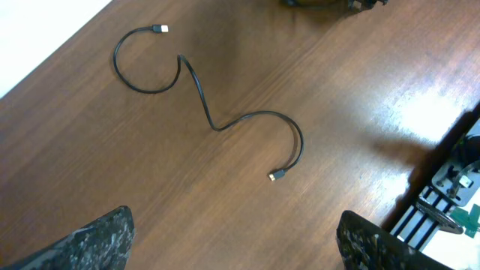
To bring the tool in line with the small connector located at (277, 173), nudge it right.
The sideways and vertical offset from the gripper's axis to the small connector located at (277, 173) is 7.1 cm to the right and 19.8 cm down.
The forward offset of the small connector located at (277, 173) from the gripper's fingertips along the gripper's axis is 31.5 cm.
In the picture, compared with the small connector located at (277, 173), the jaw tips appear lower.
